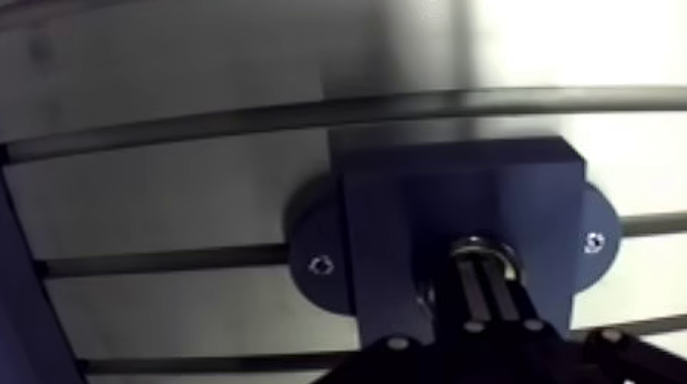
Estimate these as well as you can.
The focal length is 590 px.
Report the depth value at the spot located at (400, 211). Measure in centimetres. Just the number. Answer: 17.6
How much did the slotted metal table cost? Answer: The photo can't show what the table cost.
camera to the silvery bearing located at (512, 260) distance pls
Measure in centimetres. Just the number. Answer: 17.6
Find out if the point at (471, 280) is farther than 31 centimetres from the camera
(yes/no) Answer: no
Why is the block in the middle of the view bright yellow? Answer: It isn't yellow; it's dark blue.
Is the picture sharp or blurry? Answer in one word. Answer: Blurry
